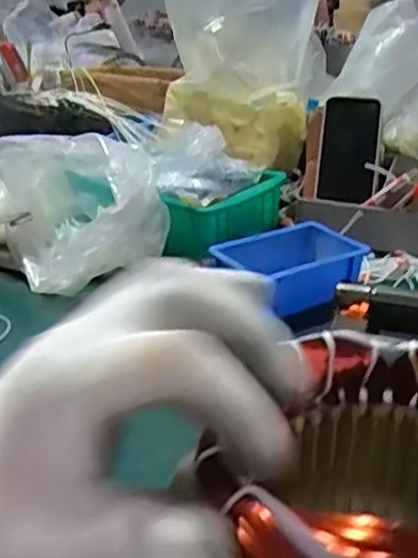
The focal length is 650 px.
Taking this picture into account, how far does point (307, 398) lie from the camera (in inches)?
10.86

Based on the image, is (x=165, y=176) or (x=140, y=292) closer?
(x=140, y=292)

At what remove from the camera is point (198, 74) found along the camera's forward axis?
0.980 m

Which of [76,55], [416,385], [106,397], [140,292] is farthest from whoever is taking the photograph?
[76,55]

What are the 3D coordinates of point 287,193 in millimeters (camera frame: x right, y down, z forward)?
(109, -118, 893)

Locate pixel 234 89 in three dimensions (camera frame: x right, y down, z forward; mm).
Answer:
(34, -250, 852)

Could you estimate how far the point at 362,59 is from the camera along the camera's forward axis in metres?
0.864

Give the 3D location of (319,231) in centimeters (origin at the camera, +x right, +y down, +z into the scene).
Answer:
(12.4, -5.3, 72.3)

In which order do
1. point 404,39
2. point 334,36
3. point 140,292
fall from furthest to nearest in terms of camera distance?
point 334,36, point 404,39, point 140,292

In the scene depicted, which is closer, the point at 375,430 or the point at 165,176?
the point at 375,430

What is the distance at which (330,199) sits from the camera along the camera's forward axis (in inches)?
31.71

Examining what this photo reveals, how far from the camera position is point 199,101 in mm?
976

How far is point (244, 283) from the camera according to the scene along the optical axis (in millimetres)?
262

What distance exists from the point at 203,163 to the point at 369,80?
0.273 meters

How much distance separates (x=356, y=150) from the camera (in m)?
0.810

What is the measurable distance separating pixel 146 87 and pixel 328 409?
0.971 m

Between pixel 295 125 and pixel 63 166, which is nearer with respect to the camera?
pixel 63 166

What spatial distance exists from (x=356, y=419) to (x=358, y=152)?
1.922 feet

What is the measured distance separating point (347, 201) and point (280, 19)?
284mm

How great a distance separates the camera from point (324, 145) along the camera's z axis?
825mm

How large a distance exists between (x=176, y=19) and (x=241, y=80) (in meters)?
0.135

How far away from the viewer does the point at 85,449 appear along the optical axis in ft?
0.663

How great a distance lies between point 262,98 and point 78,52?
2.227ft
